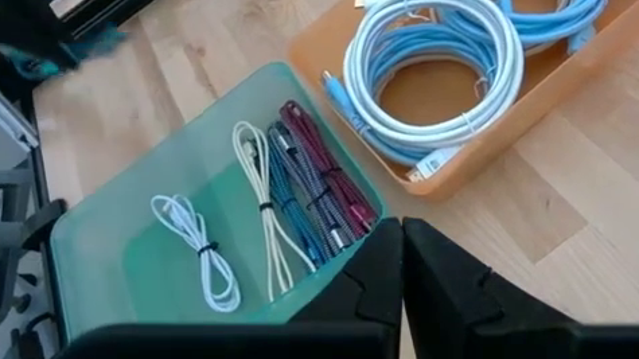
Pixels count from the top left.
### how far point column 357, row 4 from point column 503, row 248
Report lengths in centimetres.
Around 22.3 centimetres.

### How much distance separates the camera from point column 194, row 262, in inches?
Around 16.4 inches.

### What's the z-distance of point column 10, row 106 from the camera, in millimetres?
Around 581 millimetres.

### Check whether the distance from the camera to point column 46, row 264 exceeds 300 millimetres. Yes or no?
Yes.

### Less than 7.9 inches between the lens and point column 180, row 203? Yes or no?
No.

